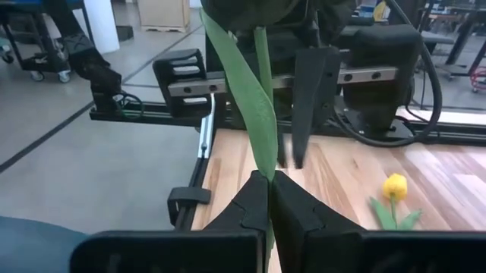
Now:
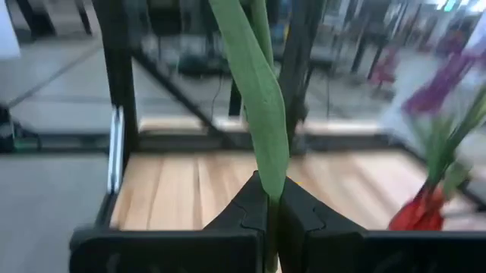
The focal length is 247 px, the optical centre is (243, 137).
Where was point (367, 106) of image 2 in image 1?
[465, 105]
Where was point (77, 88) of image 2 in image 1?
hidden
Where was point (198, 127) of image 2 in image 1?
hidden
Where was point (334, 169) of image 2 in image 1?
[446, 163]
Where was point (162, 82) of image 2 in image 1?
hidden
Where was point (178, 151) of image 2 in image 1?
hidden
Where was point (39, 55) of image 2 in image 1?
[132, 50]
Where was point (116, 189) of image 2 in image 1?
[206, 157]
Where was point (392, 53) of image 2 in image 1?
out of view
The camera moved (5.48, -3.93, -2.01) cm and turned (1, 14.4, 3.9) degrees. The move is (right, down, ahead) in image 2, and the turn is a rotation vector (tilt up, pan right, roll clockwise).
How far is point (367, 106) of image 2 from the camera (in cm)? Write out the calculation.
In image 1: (465, 105)
Lens distortion: small
With the camera's turn undone = (465, 105) rotated by (-1, -14.4, -3.9) degrees = (370, 103)
Parallax in x = 370 - 367 = 3 px, too small to triangulate
Estimated depth ≈ 350.0 cm
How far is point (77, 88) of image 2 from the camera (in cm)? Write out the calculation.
In image 1: hidden, so can't triangulate
Estimated depth ≈ 277.0 cm
